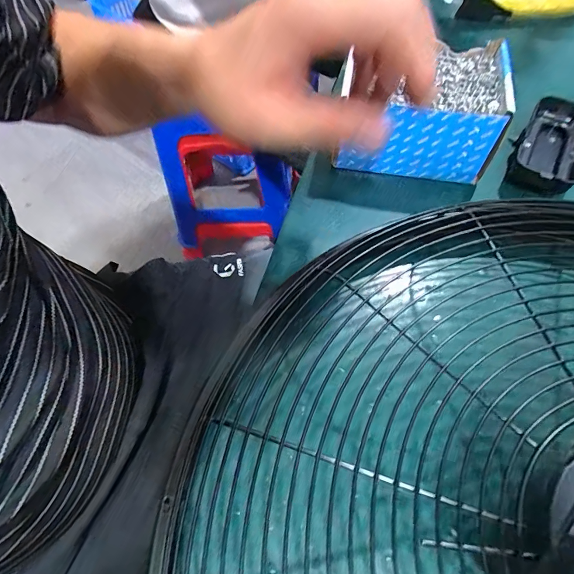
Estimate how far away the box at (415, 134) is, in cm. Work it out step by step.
Edges: (505, 40), (382, 174)
Real size ~ 16.1 cm
Apparent size = sqrt((505 - 382)**2 + (174 - 40)**2) = 182 px
Focal length ~ 370 px
Depth = focal length * real size / apparent size = 370 * 16.1 / 182 = 32.7 cm
